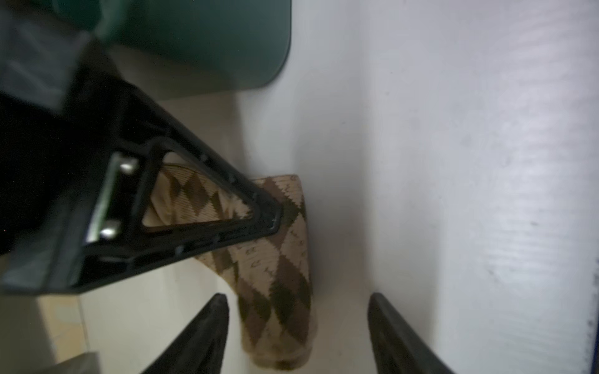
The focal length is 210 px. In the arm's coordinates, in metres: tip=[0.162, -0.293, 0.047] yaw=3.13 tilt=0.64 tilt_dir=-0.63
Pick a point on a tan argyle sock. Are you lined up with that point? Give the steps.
Tan argyle sock: at (285, 291)
Going straight down, the gripper lands at: (309, 293)
Error right in the image ≈ -0.010 m
Error up in the image ≈ 0.002 m
Image right, in the arm's axes = (cos(yaw), sin(yaw)) = (cos(3.13), sin(3.13)) = (-1.000, 0.012)
Image up, in the arm's axes = (-sin(yaw), cos(yaw)) = (-0.012, -1.000)
Move = error right × image right + error up × image up = -0.010 × (-1.000, 0.012) + 0.002 × (-0.012, -1.000) = (0.010, -0.002) m
Target = tip + move = (0.162, -0.293) + (0.010, -0.002) = (0.172, -0.295) m
Length of the move = √(0.010² + (-0.002)²) = 0.010 m
Lined up (within 0.02 m)? 0.010 < 0.02, so yes
